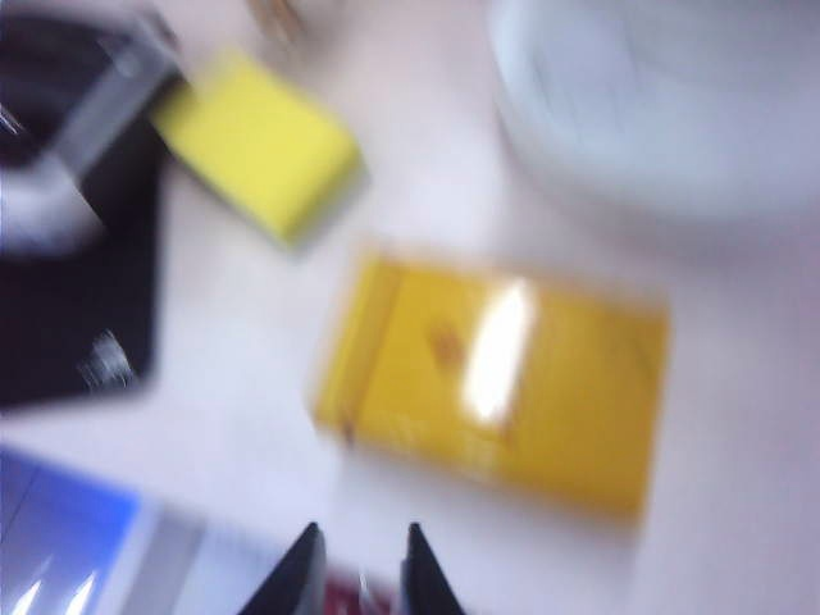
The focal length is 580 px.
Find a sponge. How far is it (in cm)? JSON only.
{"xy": [274, 154], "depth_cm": 31.6}
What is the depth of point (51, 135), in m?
0.313
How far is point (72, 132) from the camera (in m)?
0.314
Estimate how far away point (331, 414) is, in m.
0.232
